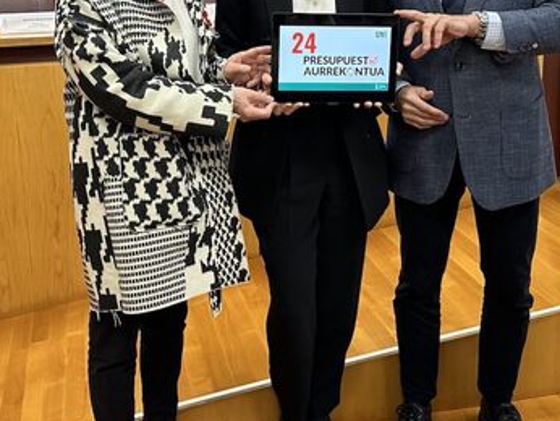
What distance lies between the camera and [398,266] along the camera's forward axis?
9.14ft

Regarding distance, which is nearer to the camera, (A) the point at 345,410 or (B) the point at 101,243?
(B) the point at 101,243

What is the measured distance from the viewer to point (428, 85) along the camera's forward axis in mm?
1681

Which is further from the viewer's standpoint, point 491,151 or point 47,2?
point 47,2

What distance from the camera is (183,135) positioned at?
1530 mm

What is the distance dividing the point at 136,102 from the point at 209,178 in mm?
257

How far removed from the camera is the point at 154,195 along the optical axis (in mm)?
1501

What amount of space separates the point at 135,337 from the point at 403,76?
2.57ft

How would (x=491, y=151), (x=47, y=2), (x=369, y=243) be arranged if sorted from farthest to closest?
(x=47, y=2), (x=369, y=243), (x=491, y=151)

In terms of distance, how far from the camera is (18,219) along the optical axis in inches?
102

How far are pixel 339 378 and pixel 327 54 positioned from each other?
787 mm

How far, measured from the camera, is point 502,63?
64.5 inches

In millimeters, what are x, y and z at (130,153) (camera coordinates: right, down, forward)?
(-279, -107, 1482)

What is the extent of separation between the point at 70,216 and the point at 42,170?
7.1 inches

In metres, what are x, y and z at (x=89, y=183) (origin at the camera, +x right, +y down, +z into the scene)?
(-0.36, -0.05, 1.49)

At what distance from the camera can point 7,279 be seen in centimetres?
264

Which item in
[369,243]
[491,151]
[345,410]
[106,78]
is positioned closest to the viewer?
[106,78]

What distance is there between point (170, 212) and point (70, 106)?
0.92ft

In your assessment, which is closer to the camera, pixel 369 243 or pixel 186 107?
pixel 186 107

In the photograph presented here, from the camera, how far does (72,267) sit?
2.72 meters

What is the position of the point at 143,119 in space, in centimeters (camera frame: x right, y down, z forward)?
(-25, -16, 143)

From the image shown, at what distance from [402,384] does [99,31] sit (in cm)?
116

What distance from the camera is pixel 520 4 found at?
1.62m
